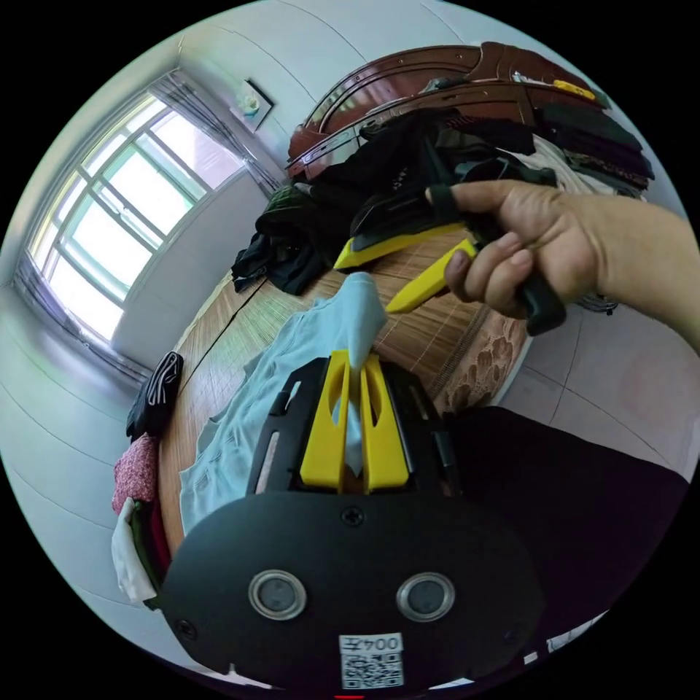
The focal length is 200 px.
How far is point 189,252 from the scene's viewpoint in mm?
2410

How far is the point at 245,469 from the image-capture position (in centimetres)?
42.9

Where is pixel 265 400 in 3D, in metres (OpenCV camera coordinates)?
(-0.232, 0.111, 0.497)

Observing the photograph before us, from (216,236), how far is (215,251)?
264mm

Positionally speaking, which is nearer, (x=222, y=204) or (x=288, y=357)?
(x=288, y=357)

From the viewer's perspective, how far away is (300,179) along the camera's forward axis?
0.673 m

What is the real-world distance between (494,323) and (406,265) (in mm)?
275

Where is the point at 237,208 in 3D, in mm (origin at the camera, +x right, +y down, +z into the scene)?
(-1990, -2528, 2571)

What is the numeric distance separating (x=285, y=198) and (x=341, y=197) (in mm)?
275

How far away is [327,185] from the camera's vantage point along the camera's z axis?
0.671 meters

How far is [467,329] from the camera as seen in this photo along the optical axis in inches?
12.47

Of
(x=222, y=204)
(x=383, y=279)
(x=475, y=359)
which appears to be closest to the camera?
(x=475, y=359)

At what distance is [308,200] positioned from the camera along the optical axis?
721 mm

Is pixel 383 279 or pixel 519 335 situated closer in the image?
pixel 519 335

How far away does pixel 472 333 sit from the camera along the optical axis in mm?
308

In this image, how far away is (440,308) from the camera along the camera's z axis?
14.47 inches

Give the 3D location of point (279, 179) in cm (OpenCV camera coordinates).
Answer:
(-134.2, -316.8, 267.6)

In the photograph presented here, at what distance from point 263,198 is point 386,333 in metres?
4.000

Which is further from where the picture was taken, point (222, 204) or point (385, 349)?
point (222, 204)

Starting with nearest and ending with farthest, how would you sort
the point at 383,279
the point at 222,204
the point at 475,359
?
the point at 475,359, the point at 383,279, the point at 222,204

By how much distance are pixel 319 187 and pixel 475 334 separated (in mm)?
834

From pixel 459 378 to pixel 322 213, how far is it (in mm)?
840

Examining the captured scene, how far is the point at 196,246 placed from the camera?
2.438 m
